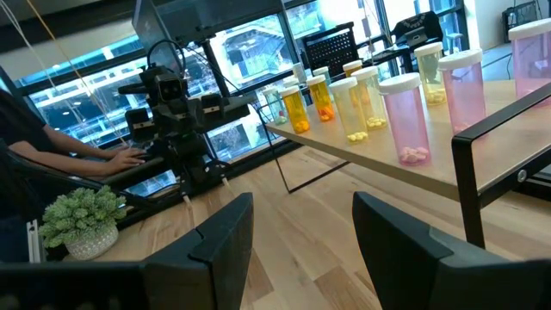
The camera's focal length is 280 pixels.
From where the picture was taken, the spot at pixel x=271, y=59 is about 349.9 cm away.
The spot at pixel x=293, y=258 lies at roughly 38.0 cm from the camera.
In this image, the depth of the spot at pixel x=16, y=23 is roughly 281.1 cm.
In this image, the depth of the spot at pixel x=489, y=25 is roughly 369.4 cm.
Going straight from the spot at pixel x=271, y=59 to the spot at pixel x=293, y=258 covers 339.8 cm.
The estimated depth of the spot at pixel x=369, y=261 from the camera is 9.1 cm.
